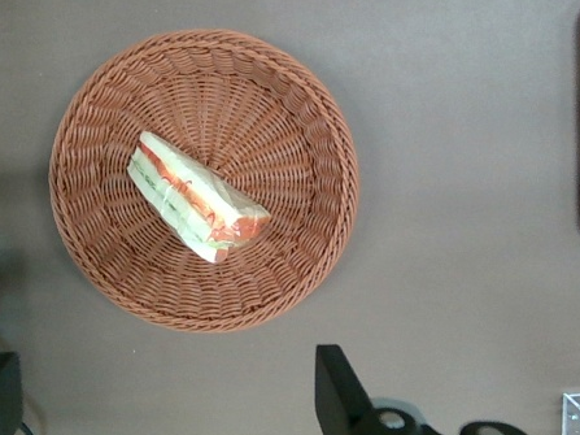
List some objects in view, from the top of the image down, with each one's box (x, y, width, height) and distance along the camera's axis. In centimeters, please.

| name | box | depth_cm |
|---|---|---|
| brown wicker basket | [49, 30, 309, 302] | 50.6 |
| wrapped sandwich | [127, 131, 144, 131] | 42.0 |

